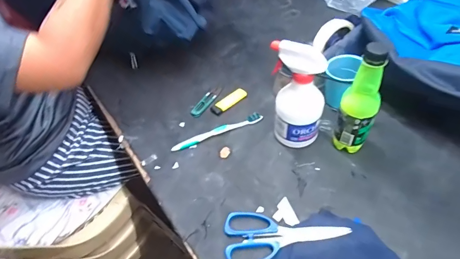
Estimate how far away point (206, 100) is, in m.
0.649
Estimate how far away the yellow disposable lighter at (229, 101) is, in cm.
64.4
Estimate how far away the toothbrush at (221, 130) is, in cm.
59.6
